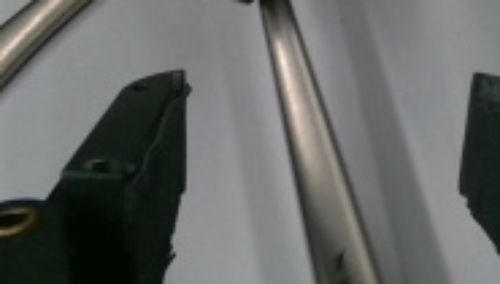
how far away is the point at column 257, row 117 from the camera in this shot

166 mm

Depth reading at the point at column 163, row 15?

185 mm

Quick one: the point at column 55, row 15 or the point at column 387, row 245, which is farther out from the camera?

The point at column 55, row 15

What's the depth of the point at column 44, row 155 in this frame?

178 mm

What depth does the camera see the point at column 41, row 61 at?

189 mm

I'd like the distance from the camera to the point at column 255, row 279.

152 mm

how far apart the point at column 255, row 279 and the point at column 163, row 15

86 mm

